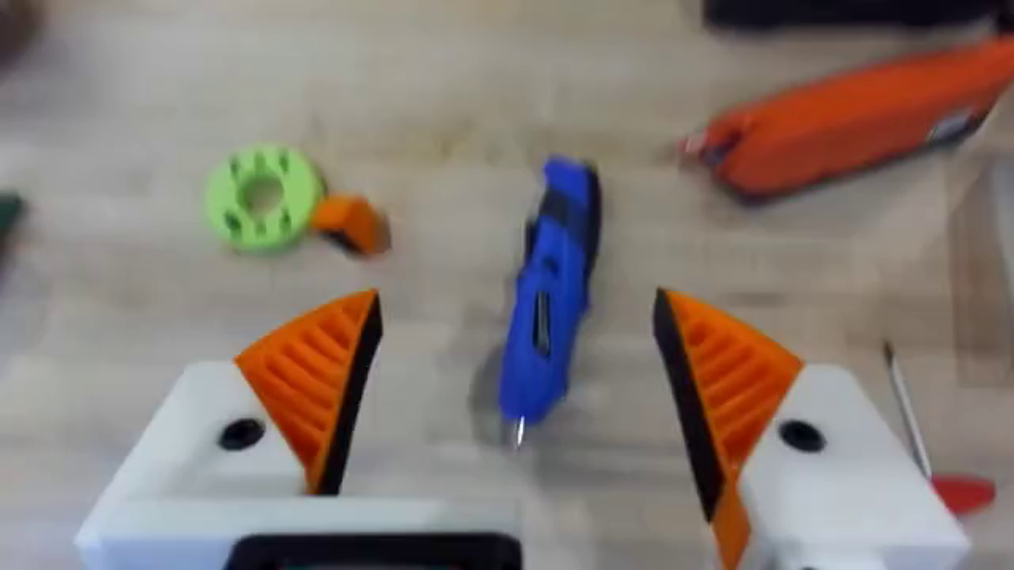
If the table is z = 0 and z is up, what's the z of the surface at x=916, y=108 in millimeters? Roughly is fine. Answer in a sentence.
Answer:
Relative to the table, the height of the surface at x=916, y=108 is 88 mm.
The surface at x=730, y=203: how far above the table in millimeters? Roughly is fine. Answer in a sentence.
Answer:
Relative to the table, the height of the surface at x=730, y=203 is 0 mm.
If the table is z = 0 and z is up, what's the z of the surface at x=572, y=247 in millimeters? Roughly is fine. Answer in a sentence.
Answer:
Measured up from the table, the surface at x=572, y=247 is at 40 mm.
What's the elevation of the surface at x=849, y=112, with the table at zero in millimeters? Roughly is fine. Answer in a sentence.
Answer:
The surface at x=849, y=112 is 93 mm above the table.
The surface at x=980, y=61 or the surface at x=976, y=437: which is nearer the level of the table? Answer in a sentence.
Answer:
The one that's lower is the surface at x=976, y=437.
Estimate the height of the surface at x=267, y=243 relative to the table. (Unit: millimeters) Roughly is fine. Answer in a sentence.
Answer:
The surface at x=267, y=243 is 20 mm above the table.
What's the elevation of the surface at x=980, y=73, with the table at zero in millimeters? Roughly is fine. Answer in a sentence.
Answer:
Relative to the table, the height of the surface at x=980, y=73 is 97 mm.
